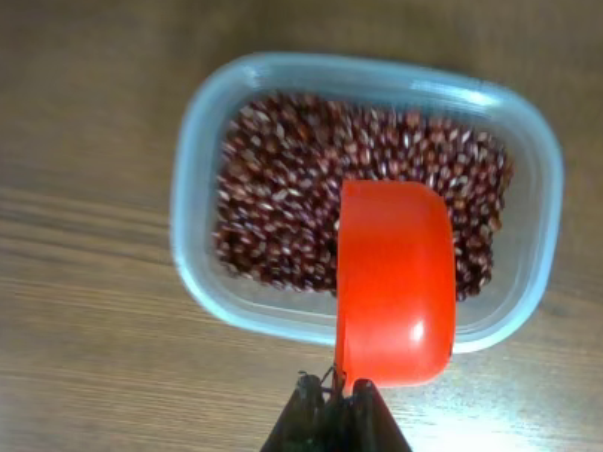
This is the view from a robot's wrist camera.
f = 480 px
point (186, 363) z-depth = 28.4 centimetres
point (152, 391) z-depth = 28.6 centimetres
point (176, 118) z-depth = 27.5 centimetres
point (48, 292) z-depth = 28.4 centimetres
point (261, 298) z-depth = 21.8 centimetres
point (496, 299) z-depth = 20.9 centimetres
